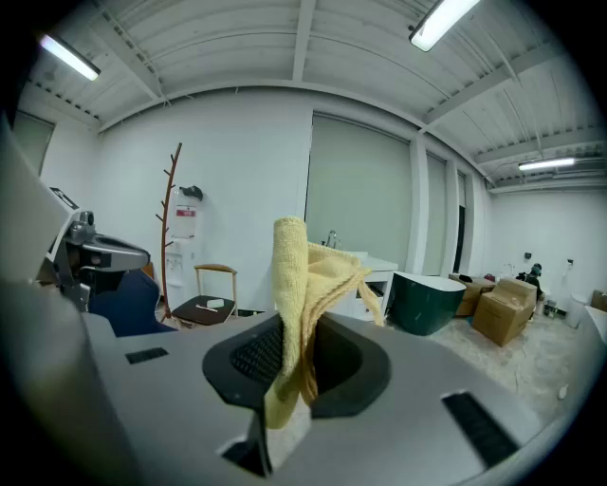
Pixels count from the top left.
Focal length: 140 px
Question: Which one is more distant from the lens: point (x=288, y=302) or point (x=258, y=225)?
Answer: point (x=258, y=225)

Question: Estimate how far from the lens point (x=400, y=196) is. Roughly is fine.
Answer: roughly 1.8 m

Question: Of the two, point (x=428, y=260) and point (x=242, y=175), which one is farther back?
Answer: point (x=428, y=260)

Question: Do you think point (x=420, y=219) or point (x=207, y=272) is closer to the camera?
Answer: point (x=207, y=272)

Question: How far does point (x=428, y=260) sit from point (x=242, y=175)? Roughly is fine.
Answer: roughly 3.0 m

